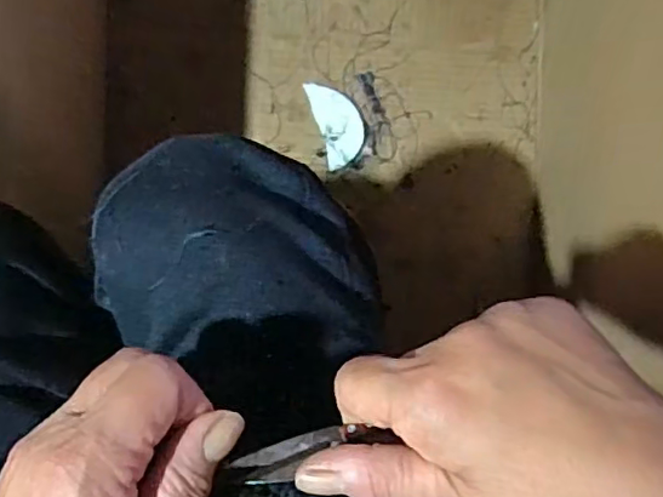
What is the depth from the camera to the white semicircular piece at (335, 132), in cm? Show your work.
Edges: (313, 82), (340, 171)
Actual size across the view ≈ 9.8 cm
Apparent size = sqrt((340 - 313)^2 + (171 - 82)^2) = 93 px
Focal length ≈ 680 px
Distance = focal length * actual size / apparent size = 680 * 9.8 / 93 = 71.7 cm
